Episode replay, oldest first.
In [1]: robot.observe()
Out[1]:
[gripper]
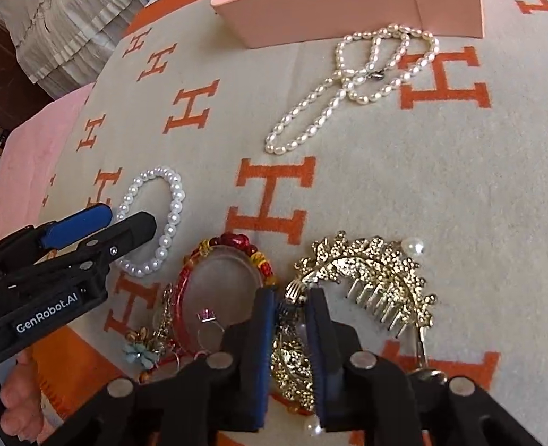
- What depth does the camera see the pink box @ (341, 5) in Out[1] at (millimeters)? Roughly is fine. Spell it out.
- One hundred fifty-two millimetres
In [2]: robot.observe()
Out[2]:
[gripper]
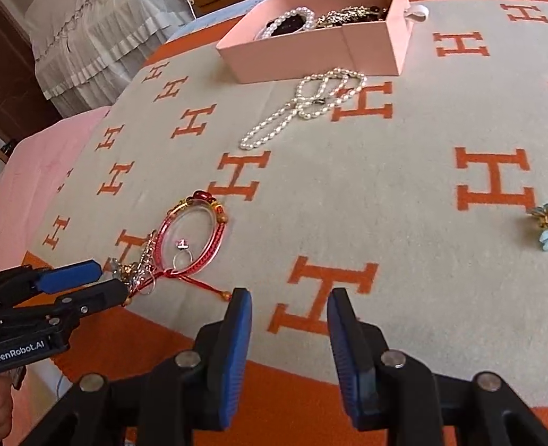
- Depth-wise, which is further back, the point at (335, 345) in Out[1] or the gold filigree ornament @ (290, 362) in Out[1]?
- The gold filigree ornament @ (290, 362) in Out[1]
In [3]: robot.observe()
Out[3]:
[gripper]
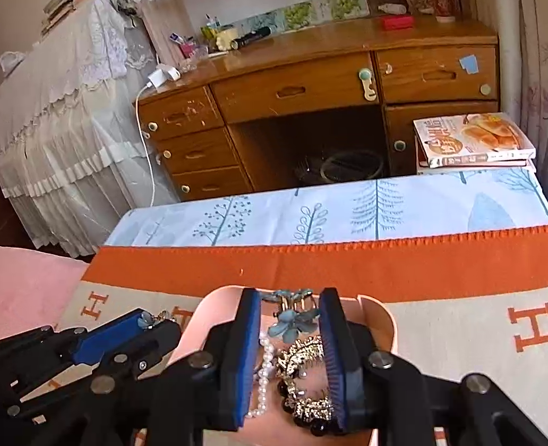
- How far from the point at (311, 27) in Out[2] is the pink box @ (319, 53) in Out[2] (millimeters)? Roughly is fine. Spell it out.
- Seventy millimetres
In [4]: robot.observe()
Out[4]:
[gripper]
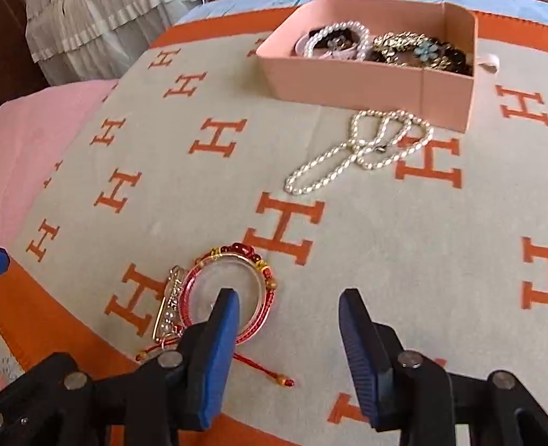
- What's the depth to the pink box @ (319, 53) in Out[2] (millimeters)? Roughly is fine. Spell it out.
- Two hundred thirty-eight millimetres
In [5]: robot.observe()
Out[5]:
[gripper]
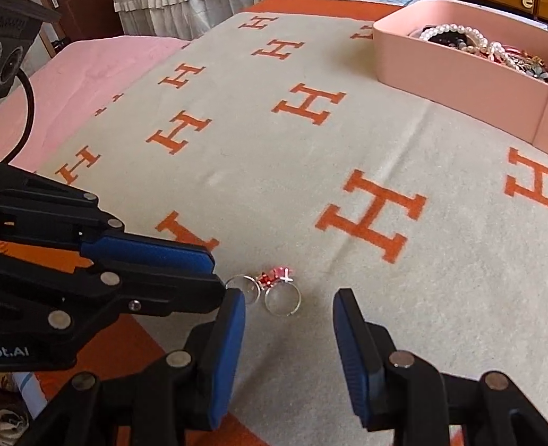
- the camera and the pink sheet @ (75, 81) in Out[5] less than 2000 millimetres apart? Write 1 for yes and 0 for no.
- 1
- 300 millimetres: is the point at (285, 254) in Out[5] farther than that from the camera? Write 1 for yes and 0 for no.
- 0
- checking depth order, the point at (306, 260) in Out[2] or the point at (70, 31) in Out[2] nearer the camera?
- The point at (306, 260) in Out[2]
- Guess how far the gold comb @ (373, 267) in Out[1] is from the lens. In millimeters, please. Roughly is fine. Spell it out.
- One hundred twenty-three millimetres
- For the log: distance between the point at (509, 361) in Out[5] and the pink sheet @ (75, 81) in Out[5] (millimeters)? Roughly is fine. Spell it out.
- One thousand two hundred twenty-one millimetres
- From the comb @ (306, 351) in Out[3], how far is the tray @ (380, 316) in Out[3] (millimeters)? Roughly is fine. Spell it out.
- Sixty-seven millimetres
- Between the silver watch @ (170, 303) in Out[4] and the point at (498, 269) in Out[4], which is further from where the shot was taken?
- The silver watch @ (170, 303) in Out[4]
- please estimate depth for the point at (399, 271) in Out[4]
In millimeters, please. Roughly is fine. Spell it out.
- One hundred sixty-nine millimetres
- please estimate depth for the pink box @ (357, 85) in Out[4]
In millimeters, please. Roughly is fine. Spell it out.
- Two hundred eighteen millimetres
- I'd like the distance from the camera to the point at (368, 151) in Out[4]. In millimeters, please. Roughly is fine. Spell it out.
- Two hundred fifteen millimetres
